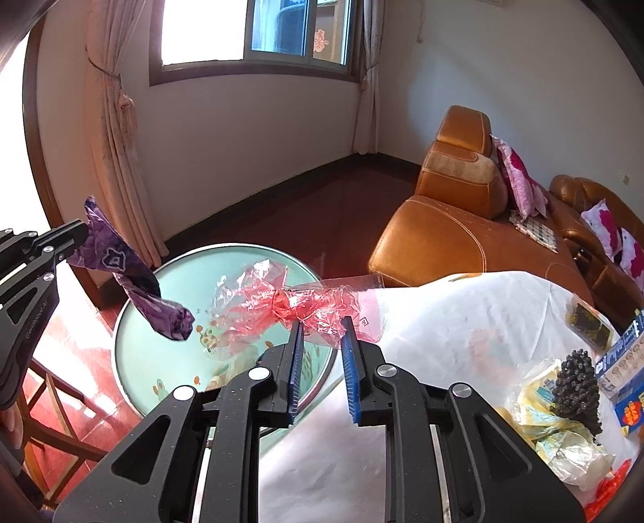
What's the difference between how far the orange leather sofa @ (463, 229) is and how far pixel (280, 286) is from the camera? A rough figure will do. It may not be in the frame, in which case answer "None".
0.63 meters

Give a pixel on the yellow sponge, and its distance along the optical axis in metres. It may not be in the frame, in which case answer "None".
None

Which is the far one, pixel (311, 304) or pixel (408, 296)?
pixel (408, 296)

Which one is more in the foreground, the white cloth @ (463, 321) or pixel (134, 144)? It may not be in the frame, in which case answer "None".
the white cloth @ (463, 321)

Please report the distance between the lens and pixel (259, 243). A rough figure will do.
1.30 meters

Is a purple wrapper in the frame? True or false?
true

